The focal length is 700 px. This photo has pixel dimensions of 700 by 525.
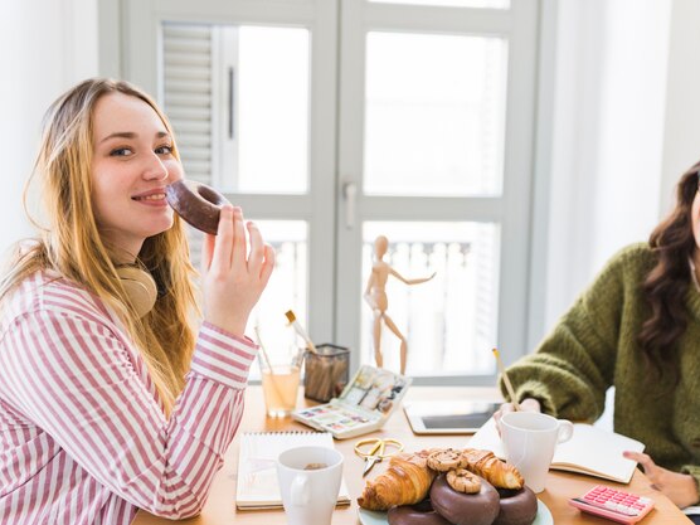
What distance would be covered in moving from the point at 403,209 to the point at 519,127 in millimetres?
514

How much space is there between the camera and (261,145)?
2.49m

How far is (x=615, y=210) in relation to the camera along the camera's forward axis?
7.31 ft

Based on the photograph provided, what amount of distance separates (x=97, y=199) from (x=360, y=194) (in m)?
1.40

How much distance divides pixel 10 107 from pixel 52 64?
335mm

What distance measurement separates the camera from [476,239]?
8.65 ft

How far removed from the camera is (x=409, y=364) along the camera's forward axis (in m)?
2.67

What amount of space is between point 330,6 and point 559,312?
1330 millimetres

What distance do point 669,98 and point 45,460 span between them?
1.82 meters

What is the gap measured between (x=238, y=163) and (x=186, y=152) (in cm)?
18

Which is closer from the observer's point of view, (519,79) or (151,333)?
(151,333)

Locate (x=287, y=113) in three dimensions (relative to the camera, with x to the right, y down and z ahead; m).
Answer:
(-0.22, -0.52, 2.47)

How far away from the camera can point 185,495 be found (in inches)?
37.3

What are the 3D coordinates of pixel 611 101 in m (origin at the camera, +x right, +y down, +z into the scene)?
(0.84, -0.52, 2.25)

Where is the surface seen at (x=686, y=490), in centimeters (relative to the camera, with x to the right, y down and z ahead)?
(61, 42, 127)

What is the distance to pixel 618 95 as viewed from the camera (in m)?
2.21

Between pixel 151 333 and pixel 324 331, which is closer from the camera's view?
pixel 151 333

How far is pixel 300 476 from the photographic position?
855mm

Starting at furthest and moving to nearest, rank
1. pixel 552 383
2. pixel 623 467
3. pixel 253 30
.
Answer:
pixel 253 30, pixel 552 383, pixel 623 467

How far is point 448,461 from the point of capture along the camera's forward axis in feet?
3.00

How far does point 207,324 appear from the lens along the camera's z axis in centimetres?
100

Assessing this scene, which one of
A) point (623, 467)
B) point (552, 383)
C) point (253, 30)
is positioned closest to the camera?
point (623, 467)

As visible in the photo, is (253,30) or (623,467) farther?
(253,30)
